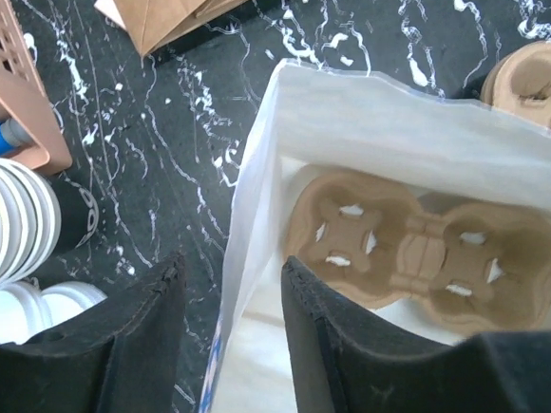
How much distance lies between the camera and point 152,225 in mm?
377

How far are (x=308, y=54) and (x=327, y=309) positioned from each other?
327 millimetres

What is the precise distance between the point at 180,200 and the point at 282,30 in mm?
181

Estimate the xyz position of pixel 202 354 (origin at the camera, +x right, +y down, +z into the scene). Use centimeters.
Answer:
(-6.9, 14.0, 38.0)

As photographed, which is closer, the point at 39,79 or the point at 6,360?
the point at 6,360

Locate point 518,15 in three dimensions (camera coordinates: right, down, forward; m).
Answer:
(0.211, -0.167, 0.379)

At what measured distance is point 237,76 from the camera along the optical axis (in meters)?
0.376

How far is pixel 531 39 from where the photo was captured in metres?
0.380

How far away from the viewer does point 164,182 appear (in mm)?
376

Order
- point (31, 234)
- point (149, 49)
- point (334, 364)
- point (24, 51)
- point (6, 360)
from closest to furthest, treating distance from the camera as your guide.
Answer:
1. point (6, 360)
2. point (334, 364)
3. point (31, 234)
4. point (149, 49)
5. point (24, 51)

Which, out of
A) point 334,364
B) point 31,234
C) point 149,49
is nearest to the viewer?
point 334,364

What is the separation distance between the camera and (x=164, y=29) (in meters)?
0.328

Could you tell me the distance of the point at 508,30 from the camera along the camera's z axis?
1.244ft

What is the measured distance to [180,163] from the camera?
14.82 inches

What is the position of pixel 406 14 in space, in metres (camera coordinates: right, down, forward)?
(0.115, -0.171, 0.378)

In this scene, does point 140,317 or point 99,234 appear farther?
point 99,234

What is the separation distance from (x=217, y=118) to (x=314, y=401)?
1.064ft

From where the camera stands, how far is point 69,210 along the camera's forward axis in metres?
0.304

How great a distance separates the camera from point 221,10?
0.334 meters

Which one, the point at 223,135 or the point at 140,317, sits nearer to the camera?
the point at 140,317

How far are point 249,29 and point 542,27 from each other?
0.257 meters

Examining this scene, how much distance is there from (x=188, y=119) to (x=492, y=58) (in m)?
0.276

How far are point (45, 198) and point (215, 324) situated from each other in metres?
0.190
